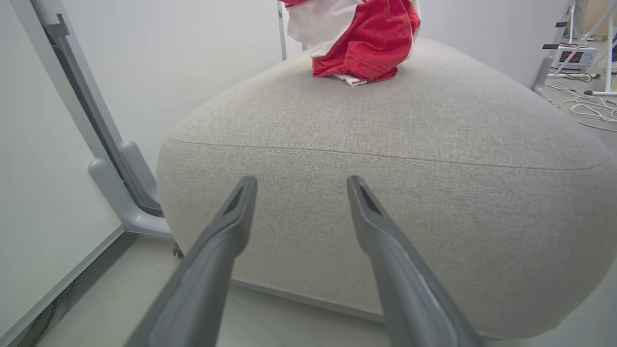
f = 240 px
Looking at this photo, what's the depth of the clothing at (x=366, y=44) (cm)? 31.0
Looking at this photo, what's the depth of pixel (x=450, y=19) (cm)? 102.3
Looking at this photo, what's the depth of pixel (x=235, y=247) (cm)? 8.1
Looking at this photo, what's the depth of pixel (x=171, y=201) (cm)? 31.7
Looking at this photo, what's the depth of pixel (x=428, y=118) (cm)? 24.1
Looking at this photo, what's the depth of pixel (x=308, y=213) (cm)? 25.0
